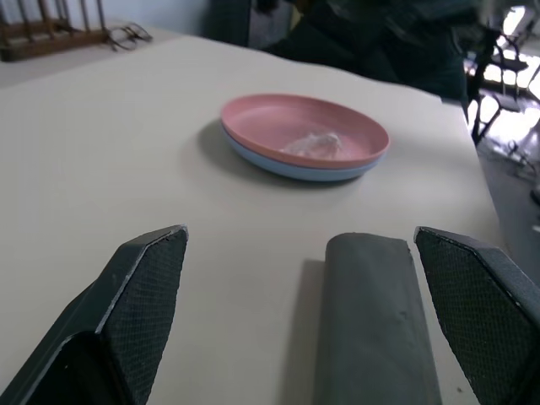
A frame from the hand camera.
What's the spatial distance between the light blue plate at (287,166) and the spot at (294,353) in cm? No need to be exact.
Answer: around 16 centimetres
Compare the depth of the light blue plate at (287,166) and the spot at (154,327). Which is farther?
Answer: the light blue plate at (287,166)
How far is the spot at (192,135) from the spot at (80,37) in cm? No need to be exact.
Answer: around 40 centimetres
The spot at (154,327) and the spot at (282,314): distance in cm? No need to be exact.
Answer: around 14 centimetres
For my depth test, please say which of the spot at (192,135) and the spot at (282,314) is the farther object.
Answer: the spot at (192,135)
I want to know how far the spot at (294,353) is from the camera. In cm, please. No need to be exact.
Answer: around 19 centimetres
